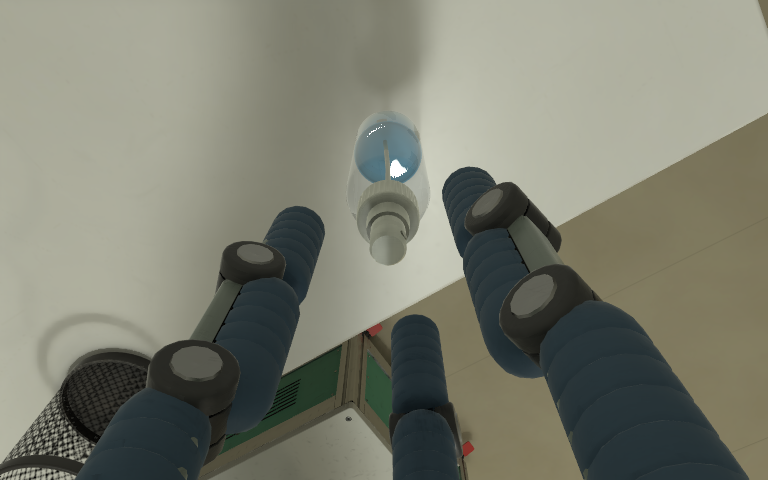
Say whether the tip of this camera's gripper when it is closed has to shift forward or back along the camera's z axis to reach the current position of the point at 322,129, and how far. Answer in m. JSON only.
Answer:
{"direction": "forward", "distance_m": 0.154}

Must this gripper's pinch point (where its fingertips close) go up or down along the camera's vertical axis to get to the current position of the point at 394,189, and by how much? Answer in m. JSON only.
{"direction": "up", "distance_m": 0.029}

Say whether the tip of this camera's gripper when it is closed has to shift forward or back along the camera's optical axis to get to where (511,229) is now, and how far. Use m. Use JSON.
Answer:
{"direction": "back", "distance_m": 0.045}

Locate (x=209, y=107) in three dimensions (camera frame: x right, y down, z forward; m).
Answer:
(-0.096, -0.073, 0.316)

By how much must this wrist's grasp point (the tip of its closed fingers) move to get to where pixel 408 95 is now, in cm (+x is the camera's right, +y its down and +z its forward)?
(1.0, -8.8, 14.6)

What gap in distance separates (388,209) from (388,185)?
1.5 cm

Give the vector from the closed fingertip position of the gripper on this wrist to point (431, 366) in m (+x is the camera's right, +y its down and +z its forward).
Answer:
(0.011, 0.026, -0.003)

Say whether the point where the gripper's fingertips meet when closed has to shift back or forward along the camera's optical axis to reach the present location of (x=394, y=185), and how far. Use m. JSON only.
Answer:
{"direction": "forward", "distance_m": 0.054}

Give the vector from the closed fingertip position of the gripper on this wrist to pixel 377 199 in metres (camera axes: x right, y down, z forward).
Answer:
(-0.005, -0.025, 0.048)

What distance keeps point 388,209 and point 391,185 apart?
1.5 centimetres

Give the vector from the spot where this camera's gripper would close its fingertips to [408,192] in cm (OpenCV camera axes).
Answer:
(0.6, -2.8, 5.5)

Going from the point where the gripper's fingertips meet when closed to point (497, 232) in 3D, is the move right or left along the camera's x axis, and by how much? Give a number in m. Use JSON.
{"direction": "right", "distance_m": 0.021}

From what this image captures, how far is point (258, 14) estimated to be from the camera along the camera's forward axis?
0.296 meters

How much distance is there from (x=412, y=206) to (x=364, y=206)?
18 millimetres

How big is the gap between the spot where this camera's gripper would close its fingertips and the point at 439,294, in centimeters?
113.3

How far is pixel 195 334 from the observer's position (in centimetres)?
11.0

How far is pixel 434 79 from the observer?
30.9cm

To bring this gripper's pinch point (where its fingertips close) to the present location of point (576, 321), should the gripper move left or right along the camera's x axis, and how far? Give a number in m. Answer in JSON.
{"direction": "right", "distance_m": 0.024}

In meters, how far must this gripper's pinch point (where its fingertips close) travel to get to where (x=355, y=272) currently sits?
0.194

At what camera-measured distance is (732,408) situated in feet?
4.656
